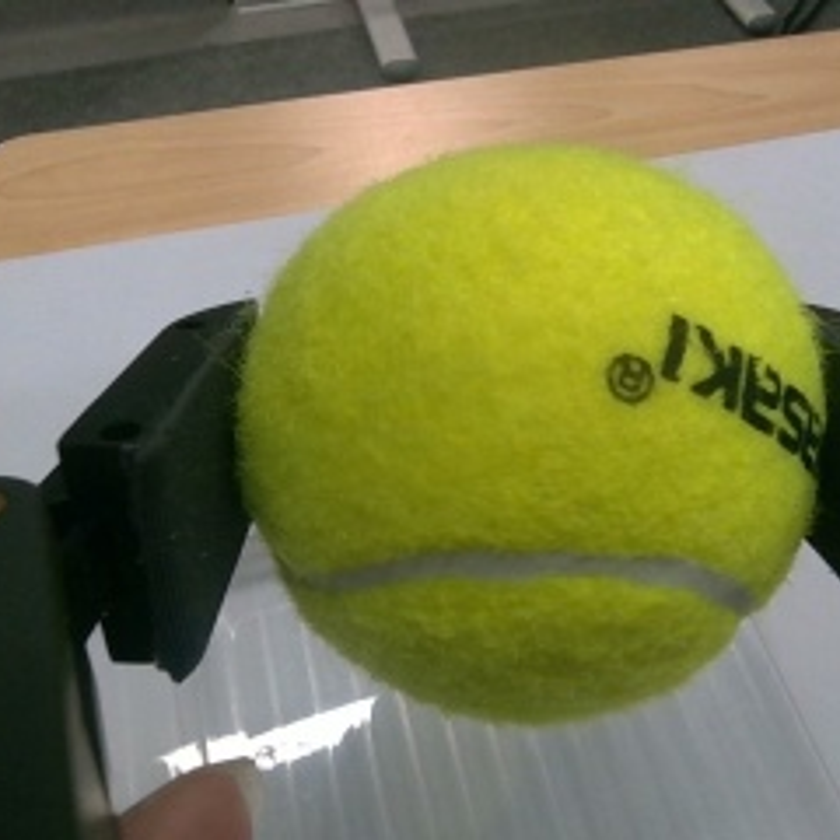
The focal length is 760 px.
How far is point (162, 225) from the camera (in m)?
0.323
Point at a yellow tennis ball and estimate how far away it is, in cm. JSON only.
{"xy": [533, 397], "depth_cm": 7.5}
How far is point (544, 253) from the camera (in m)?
0.077
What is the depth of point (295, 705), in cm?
19.4
